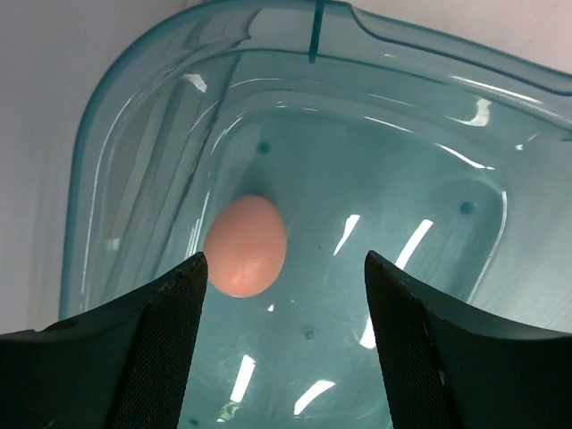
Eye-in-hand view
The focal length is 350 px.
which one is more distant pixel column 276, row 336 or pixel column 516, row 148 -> pixel column 276, row 336
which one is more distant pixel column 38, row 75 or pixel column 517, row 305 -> pixel column 517, row 305
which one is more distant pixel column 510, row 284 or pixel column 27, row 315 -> pixel column 27, row 315
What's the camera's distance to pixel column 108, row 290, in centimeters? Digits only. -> 24.8
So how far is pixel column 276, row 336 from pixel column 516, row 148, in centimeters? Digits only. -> 19.4
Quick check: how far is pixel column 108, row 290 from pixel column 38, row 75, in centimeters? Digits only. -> 14.3
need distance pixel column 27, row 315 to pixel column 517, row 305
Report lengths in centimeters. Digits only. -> 35.2
